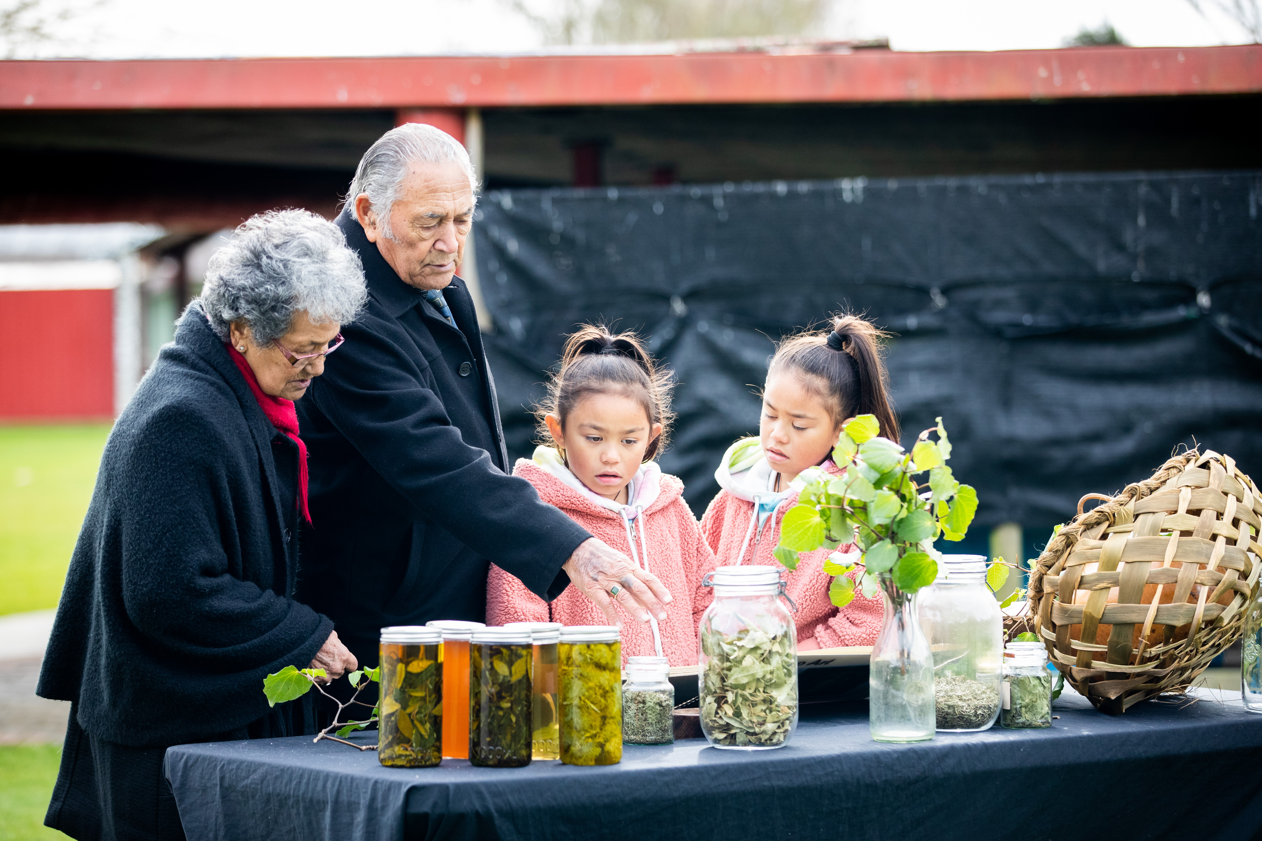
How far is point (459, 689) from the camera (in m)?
3.98
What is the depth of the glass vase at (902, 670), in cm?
407.5
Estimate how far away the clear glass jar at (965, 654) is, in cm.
416.0
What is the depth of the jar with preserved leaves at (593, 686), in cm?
394.2
